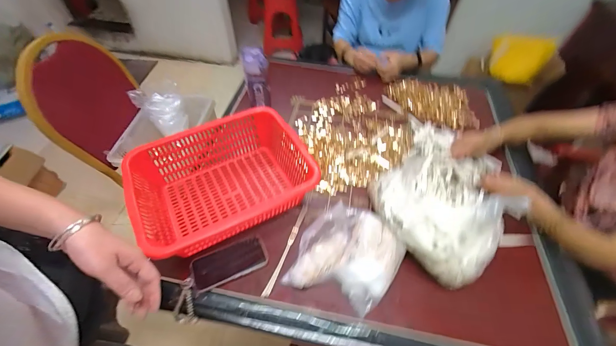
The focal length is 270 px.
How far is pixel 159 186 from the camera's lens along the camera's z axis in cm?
70.0

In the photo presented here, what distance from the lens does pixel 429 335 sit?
51.7 centimetres

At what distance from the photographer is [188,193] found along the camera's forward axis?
70.7cm

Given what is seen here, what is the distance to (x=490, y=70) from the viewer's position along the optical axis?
5.497 ft

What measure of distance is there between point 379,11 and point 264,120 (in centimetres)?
77.2

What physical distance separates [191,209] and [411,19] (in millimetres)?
1092

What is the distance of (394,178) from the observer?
0.66 meters

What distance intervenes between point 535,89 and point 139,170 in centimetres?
203.8

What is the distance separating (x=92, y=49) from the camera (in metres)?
0.97

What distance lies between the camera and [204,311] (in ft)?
1.86

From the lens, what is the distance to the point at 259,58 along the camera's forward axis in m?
0.74

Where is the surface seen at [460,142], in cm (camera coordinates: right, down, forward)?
(40.9, -8.1, 72.3)

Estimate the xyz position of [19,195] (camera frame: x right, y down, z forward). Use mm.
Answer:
(-341, 27, 320)

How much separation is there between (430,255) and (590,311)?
0.39 meters

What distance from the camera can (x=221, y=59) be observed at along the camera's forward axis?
2.39m

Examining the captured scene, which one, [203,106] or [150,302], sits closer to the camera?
[150,302]

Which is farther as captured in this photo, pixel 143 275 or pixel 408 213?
pixel 408 213

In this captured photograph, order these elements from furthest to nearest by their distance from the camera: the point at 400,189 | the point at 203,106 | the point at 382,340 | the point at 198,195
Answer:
the point at 203,106
the point at 198,195
the point at 400,189
the point at 382,340

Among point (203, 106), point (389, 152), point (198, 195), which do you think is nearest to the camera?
point (198, 195)

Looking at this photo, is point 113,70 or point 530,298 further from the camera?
point 113,70

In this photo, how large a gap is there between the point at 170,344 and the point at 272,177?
0.87 metres

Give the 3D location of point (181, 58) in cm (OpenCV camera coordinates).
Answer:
(-117.1, -106.1, 250.3)

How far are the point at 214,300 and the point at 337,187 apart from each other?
0.39 m
